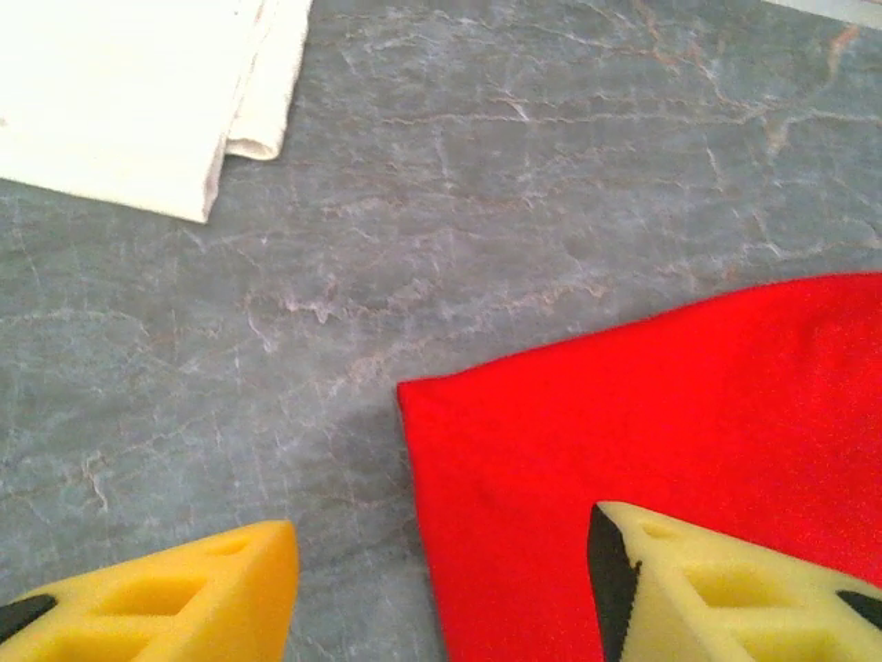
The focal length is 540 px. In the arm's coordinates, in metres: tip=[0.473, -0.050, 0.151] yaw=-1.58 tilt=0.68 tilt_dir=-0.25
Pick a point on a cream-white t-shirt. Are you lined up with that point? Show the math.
Cream-white t-shirt: at (126, 97)
Spot straight below the gripper: (385, 483)
Offset right in the picture: about -0.111 m
Offset up in the picture: about 0.158 m
Picture right, in the arm's axes = (cos(yaw), sin(yaw)) = (cos(-1.58), sin(-1.58)) = (-0.009, -1.000)
Picture up, in the arm's axes = (-sin(yaw), cos(yaw)) = (1.000, -0.009)
Move = offset right * picture right + offset up * picture up = -0.111 * (-0.009, -1.000) + 0.158 * (1.000, -0.009) = (0.159, 0.110) m
New position = tip + move = (0.473, -0.050) + (0.159, 0.110) = (0.632, 0.060) m
Length of the move = sqrt(0.159^2 + 0.110^2) = 0.193 m
Lined up (within 0.02 m)? 0.193 >= 0.02, so no
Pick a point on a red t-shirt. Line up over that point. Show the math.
Red t-shirt: at (662, 415)
Spot straight below the gripper: (385, 483)
Offset right in the picture: about 0.121 m
Offset up in the picture: about 0.026 m
Picture right, in the arm's axes = (cos(yaw), sin(yaw)) = (cos(-1.58), sin(-1.58)) = (-0.009, -1.000)
Picture up, in the arm's axes = (-sin(yaw), cos(yaw)) = (1.000, -0.009)
Move = offset right * picture right + offset up * picture up = 0.121 * (-0.009, -1.000) + 0.026 * (1.000, -0.009) = (0.025, -0.121) m
New position = tip + move = (0.473, -0.050) + (0.025, -0.121) = (0.498, -0.171) m
Length of the move = sqrt(0.025^2 + (-0.121)^2) = 0.124 m
Already lined up (within 0.02 m)? 0.124 >= 0.02, so no
